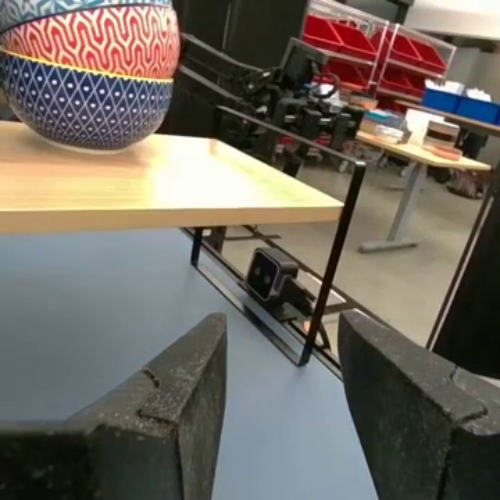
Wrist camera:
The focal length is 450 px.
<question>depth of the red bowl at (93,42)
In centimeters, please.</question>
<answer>29 cm</answer>
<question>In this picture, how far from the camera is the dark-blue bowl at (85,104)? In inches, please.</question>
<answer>12 in</answer>
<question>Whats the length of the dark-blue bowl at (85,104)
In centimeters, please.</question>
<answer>11 cm</answer>
